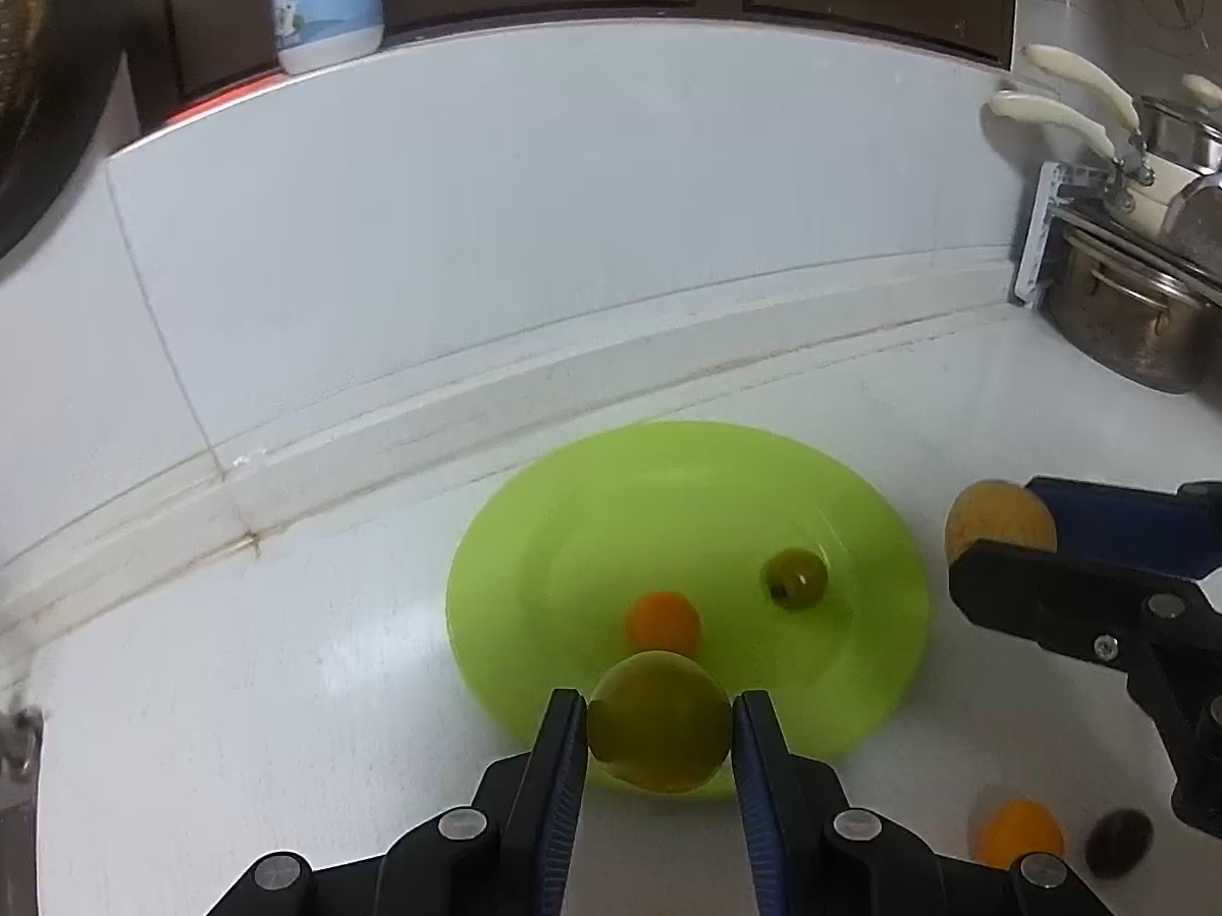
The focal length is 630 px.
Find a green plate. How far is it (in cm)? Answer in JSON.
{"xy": [685, 507], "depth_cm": 32.6}
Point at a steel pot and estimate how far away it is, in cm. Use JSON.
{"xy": [1115, 306], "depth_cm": 42.5}
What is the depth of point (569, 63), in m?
0.258
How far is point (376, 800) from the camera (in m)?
0.221
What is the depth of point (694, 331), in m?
0.405
